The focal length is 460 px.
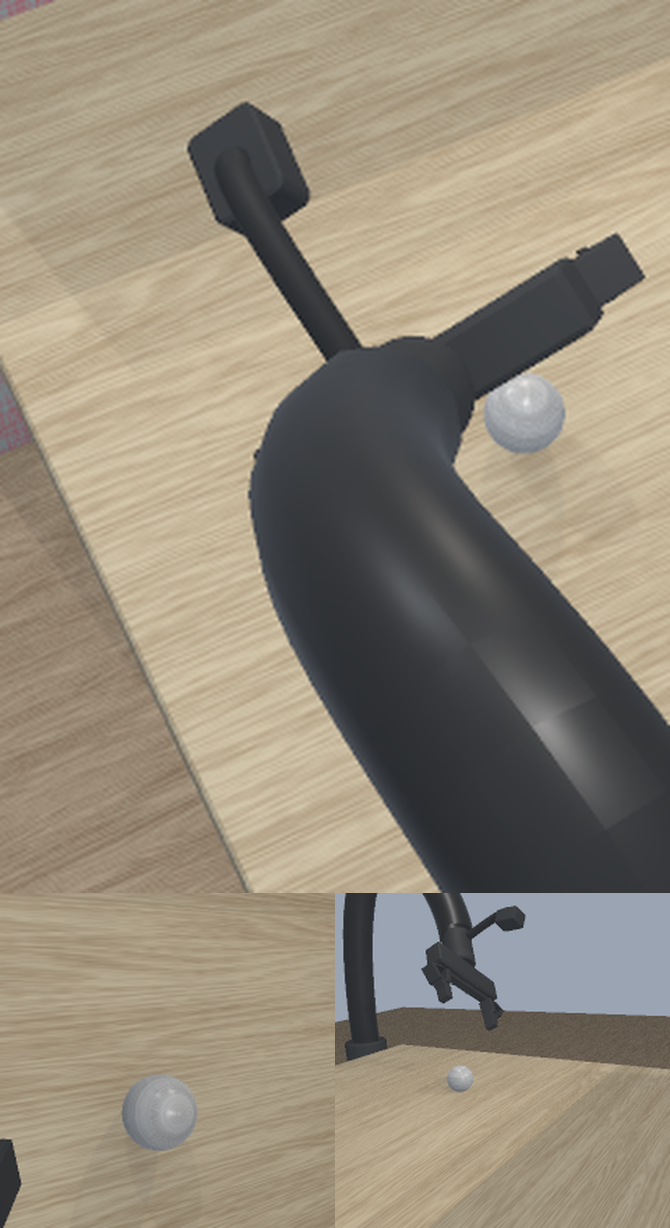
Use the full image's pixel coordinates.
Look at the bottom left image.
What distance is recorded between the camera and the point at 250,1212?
298 mm

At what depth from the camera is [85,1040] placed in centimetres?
24.9

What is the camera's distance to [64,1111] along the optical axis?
0.794 feet

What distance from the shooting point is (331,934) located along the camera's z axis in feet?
1.159

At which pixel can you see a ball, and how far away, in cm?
(160,1112), 22.7 cm

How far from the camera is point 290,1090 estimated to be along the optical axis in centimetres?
32.2

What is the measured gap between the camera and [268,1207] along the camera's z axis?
0.306 meters
